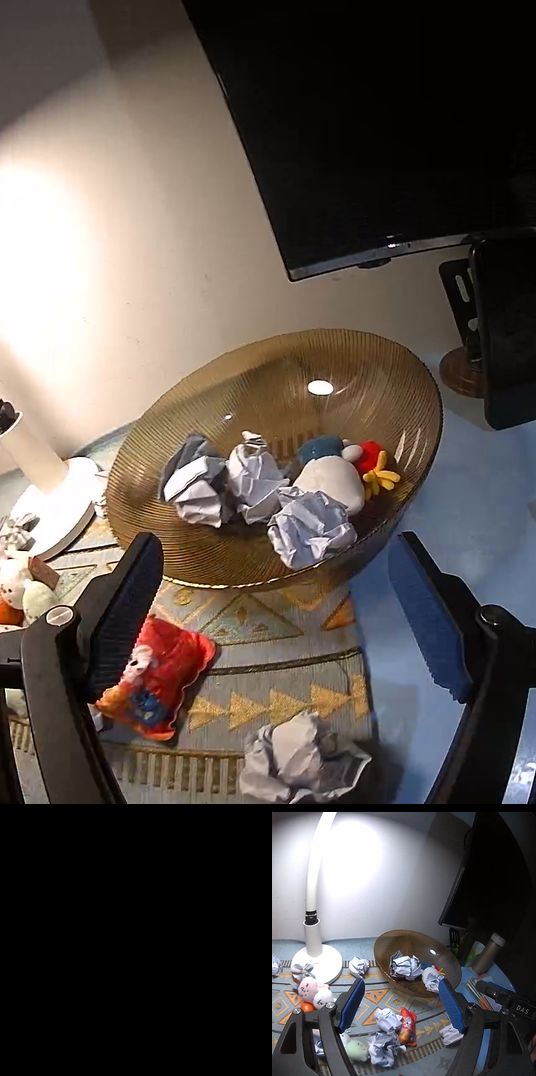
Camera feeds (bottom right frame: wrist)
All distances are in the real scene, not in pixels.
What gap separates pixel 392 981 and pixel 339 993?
0.133m

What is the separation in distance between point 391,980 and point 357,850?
335 mm

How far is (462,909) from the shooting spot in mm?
343

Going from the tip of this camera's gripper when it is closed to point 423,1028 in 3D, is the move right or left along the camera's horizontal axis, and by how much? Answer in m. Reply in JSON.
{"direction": "right", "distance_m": 0.050}

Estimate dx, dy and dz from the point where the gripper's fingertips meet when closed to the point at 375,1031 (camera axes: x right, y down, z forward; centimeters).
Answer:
(-5.4, 14.1, 7.7)

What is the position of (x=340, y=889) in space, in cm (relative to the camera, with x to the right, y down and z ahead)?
(-17.5, -15.2, 28.9)

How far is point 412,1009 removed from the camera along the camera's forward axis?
0.280 metres

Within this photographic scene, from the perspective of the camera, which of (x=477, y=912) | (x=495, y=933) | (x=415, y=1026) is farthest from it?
(x=495, y=933)

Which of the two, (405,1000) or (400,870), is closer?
(405,1000)

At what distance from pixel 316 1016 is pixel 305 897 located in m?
0.343

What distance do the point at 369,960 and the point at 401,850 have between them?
0.345 meters

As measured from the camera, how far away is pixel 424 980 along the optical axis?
1.097ft

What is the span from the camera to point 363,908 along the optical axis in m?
0.351

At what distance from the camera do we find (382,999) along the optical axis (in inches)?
10.93

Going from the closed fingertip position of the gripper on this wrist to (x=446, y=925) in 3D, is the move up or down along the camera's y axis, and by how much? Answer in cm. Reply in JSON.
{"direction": "up", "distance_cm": 9.6}

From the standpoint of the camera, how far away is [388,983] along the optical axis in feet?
1.068

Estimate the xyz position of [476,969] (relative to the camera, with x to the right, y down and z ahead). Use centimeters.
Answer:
(32.4, 11.3, 47.9)

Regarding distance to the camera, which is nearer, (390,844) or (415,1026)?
(415,1026)

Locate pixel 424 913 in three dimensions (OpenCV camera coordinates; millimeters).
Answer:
(76, -111, 444)

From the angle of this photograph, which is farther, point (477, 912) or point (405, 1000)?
point (477, 912)

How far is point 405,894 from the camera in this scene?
37.4 cm

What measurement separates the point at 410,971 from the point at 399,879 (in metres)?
0.266

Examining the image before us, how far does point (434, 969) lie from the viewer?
365mm

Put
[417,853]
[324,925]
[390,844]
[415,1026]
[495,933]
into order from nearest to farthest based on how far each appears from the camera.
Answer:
[415,1026], [390,844], [417,853], [324,925], [495,933]

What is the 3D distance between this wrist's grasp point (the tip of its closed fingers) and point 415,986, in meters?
0.224

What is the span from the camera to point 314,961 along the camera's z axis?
27.4 centimetres

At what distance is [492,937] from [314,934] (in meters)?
0.611
